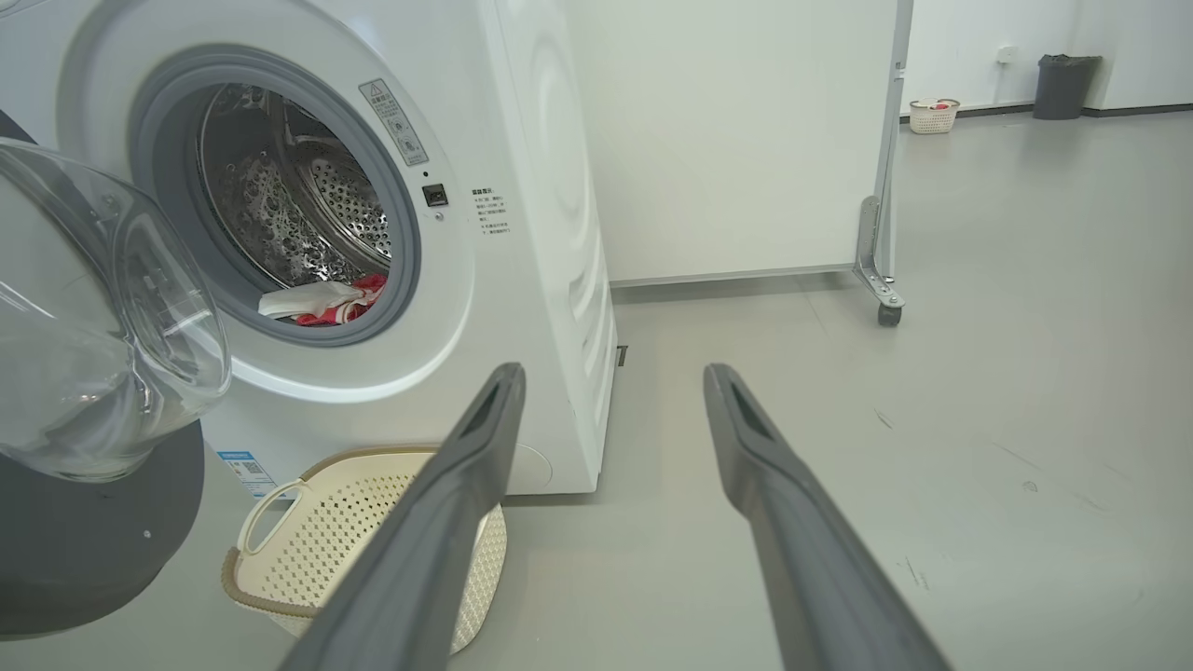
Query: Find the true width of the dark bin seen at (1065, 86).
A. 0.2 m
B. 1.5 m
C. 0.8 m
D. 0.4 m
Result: A. 0.2 m
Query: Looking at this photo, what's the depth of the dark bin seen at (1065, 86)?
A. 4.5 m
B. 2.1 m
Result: B. 2.1 m
